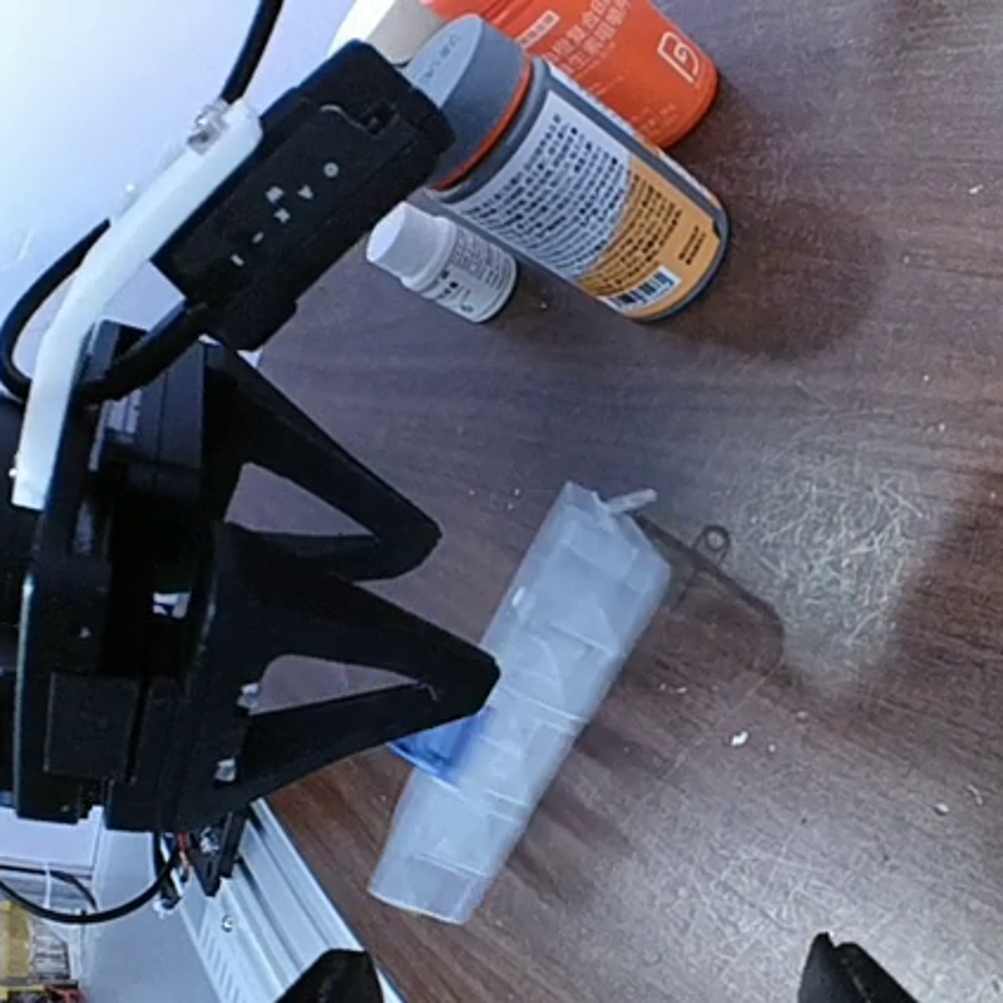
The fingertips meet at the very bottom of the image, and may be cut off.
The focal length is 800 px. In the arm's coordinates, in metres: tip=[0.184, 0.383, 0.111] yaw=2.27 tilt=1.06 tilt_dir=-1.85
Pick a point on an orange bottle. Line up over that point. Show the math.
Orange bottle: pixel (620, 48)
Where the gripper would land: (906, 925)
Error right in the image ≈ -0.021 m
Error up in the image ≈ 0.271 m
Image right, in the arm's axes = (cos(yaw), sin(yaw)) = (cos(2.27), sin(2.27)) = (-0.644, 0.765)
Image up, in the arm's axes = (-sin(yaw), cos(yaw)) = (-0.765, -0.644)
Move = error right × image right + error up × image up = -0.021 × (-0.644, 0.765) + 0.271 × (-0.765, -0.644) = (-0.194, -0.191) m
Target = tip + move = (0.184, 0.383) + (-0.194, -0.191) = (-0.010, 0.192) m
Distance to move = √((-0.194)² + (-0.191)²) = 0.272 m
Lined up before moving (within 0.02 m)? 0.272 ≥ 0.02, so no
